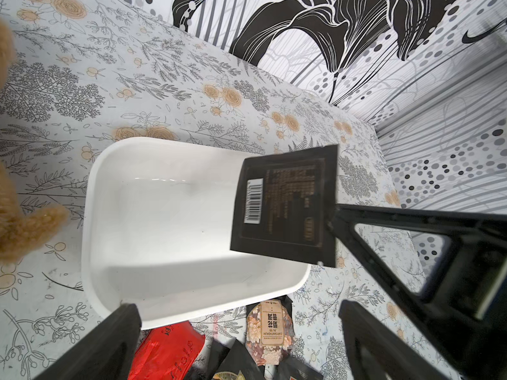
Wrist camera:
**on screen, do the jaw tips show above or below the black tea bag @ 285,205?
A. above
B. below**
B

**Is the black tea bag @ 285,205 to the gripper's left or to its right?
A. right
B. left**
A

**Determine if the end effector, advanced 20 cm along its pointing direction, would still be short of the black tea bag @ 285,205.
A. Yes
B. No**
B

